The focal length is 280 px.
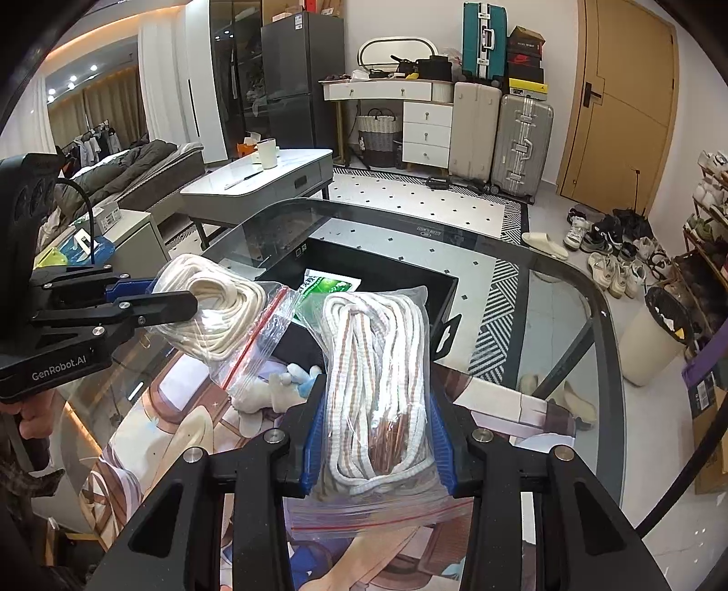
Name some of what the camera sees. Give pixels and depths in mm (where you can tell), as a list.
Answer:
- printed mat (173, 432): 208 mm
- striped rope bag (378, 364)
- plush toy (273, 391): 226 mm

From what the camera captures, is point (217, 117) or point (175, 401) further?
point (217, 117)

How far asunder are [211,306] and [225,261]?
369mm

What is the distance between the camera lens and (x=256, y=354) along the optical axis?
6.15 inches

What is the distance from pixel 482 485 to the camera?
5.6 cm

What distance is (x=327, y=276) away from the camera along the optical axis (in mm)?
304

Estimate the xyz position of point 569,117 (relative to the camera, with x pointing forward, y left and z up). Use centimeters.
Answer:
(132.6, -144.9, 149.0)

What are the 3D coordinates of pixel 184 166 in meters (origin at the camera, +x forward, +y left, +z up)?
(1.342, 1.294, 0.995)

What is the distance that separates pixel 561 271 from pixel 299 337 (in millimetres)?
446

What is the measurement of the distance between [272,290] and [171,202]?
74.66 inches

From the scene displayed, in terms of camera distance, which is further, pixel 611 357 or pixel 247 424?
pixel 611 357

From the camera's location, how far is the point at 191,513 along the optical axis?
0.041 m

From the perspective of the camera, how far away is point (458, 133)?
1.499 m

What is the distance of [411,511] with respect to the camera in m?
0.096

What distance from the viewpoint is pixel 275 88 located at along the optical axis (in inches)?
66.05

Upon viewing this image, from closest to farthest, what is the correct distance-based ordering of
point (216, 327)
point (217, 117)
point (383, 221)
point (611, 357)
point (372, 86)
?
point (216, 327)
point (611, 357)
point (383, 221)
point (372, 86)
point (217, 117)

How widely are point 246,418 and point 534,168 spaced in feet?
6.307

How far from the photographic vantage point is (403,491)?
0.096m
